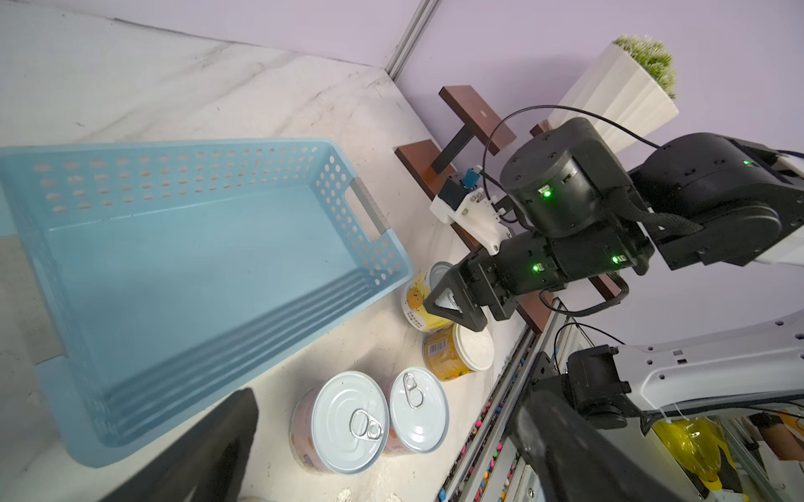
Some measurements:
Only counting the approach direction, the pink-labelled can at <414, 391> is forward of the fingertip plane by 14 centimetres.
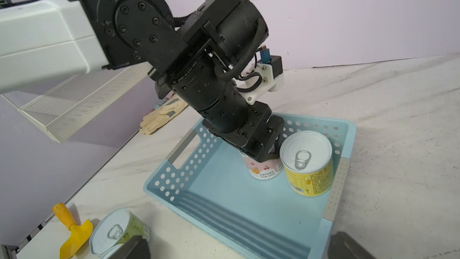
Only counting the approach direction, the yellow can at <307, 148> is forward of the fingertip plane by 20 centimetres.
